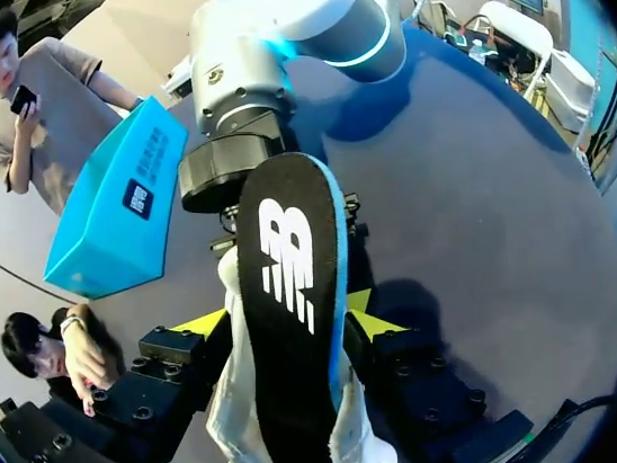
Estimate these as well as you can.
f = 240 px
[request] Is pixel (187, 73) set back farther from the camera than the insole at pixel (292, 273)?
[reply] yes
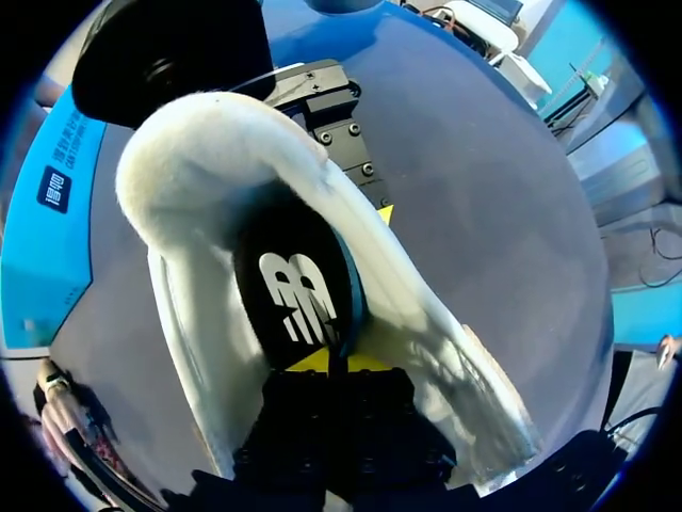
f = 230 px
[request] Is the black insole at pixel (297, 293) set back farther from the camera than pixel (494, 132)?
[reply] no
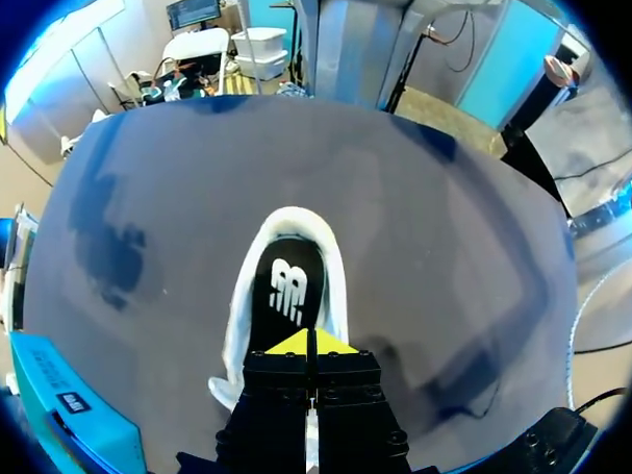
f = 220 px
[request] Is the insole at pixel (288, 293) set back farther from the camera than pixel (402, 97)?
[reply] no
